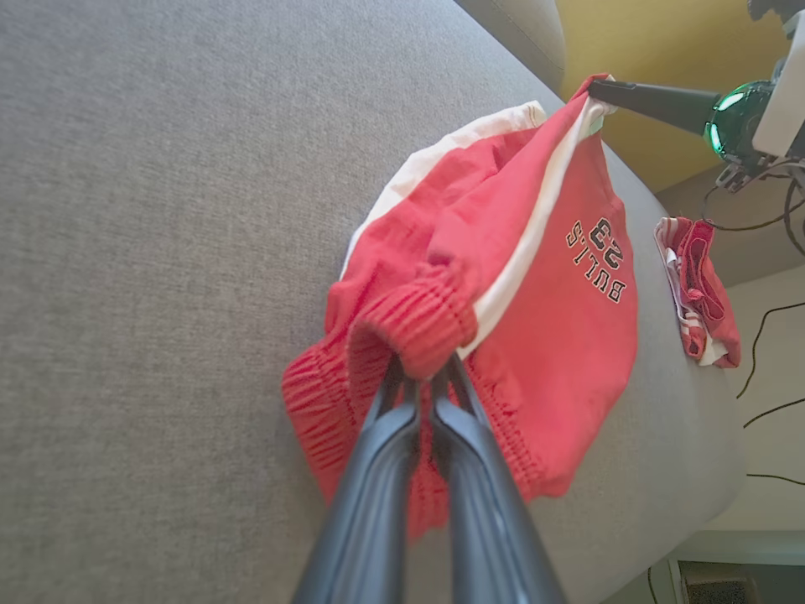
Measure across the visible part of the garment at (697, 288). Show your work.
Physical size ≈ 18.5 cm
Edge pixels: (680, 216), (716, 365)
Size in the image = √((716 - 680)² + (365 - 216)²) = 153 px
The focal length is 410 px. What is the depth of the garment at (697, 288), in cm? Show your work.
Distance = focal length × physical size / size in the image = 410 × 18.5 / 153 = 49.6 cm
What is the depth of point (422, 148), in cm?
21.6
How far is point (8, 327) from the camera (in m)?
0.093
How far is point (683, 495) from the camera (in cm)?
37.6
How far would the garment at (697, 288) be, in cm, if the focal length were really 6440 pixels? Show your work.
Distance = focal length × physical size / size in the image = 6440 × 18.5 / 153 = 778.7 cm
